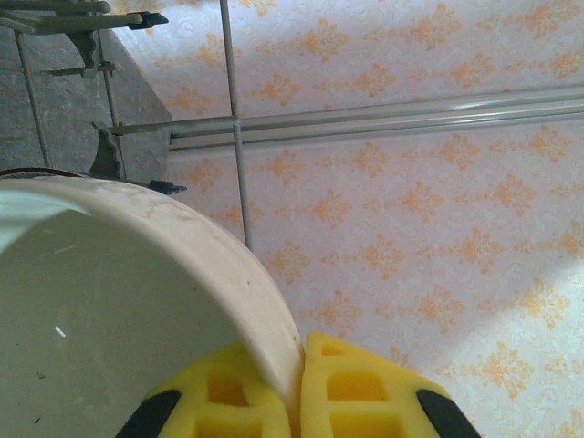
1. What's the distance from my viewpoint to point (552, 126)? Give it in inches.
19.7 inches
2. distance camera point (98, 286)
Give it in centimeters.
11.0 centimeters
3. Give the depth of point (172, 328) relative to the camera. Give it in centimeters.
10.9 centimeters
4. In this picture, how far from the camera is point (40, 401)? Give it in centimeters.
11.1 centimeters
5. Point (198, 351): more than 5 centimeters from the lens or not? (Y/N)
Y
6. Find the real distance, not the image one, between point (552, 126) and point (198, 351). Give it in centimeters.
58.0 centimeters
